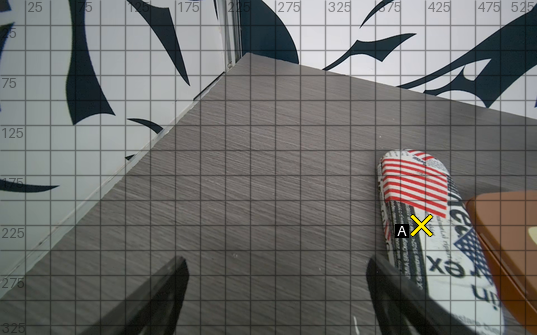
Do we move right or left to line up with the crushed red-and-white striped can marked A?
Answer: right
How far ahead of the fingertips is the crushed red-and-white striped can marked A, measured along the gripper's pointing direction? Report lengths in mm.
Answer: 53mm
